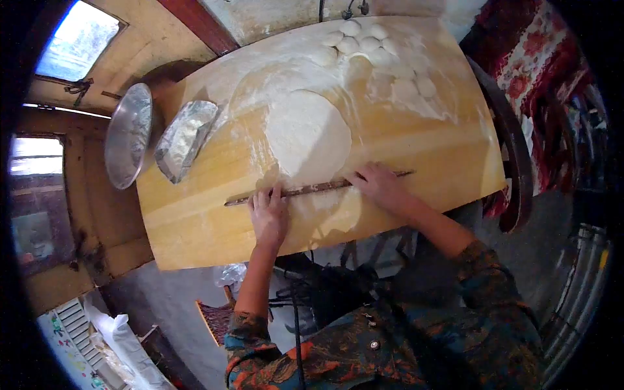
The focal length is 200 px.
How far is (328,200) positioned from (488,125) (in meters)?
0.522

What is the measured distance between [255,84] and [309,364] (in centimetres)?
58.1

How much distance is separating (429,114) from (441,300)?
0.417 meters

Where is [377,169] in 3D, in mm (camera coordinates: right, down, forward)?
(130, -50, 395)

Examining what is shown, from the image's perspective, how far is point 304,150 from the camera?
445 mm

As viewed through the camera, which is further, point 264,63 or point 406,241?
point 406,241

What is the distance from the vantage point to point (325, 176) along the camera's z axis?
1.464ft

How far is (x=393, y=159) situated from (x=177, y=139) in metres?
0.564

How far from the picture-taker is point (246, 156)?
1.511 feet

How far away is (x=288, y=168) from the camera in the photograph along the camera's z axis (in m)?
0.453

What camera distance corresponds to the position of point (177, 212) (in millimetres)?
487

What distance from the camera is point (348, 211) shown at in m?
0.448

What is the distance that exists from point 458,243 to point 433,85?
0.394 metres

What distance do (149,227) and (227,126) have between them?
1.471 feet

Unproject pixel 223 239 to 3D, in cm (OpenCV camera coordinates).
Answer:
(-23.5, 11.8, 47.7)

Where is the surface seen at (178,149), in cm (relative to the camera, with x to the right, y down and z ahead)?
(-37.6, -12.4, 45.6)

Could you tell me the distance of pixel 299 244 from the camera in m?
0.468

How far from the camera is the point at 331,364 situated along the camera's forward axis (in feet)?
0.582

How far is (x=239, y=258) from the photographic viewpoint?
48.4 cm
